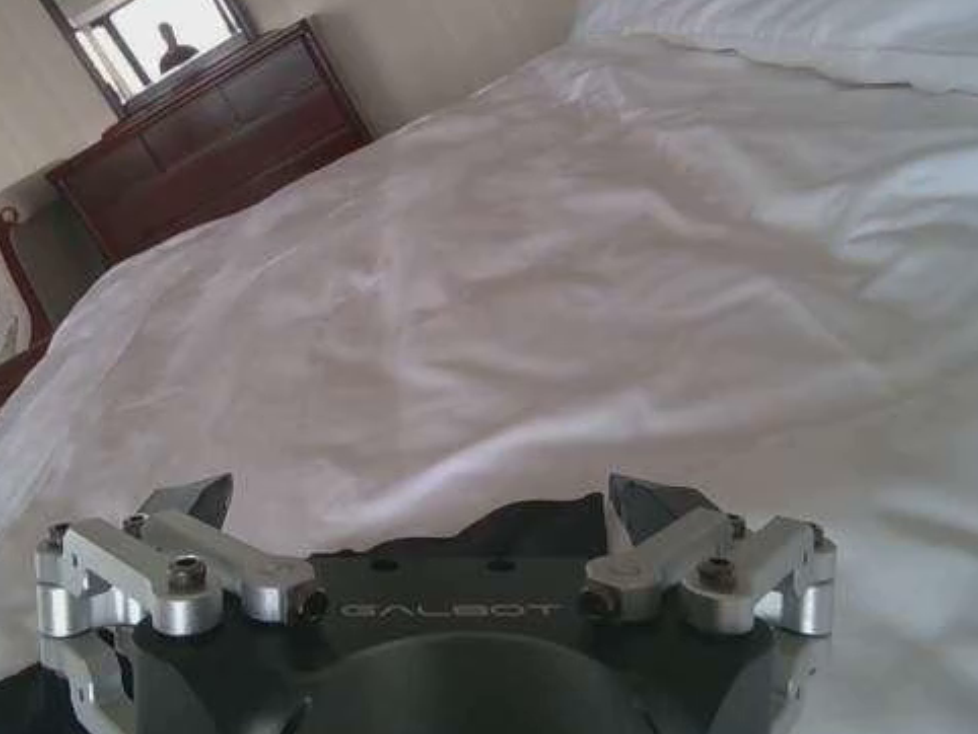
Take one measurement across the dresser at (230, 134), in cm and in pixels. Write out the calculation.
Real size ~ 112.3 cm
Edge pixels: (80, 215), (336, 78)
Size in pixels = sqrt((336 - 80)**2 + (215 - 78)**2) = 290 px
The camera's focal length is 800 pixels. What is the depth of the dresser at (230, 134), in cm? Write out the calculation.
Distance = focal length * real size / size in pixels = 800 * 112.3 / 290 = 309.8 cm
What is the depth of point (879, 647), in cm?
25.5
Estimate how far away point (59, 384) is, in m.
1.082
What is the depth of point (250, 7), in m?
3.259
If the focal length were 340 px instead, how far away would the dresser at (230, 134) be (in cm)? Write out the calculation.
Distance = focal length * real size / size in pixels = 340 * 112.3 / 290 = 131.7 cm
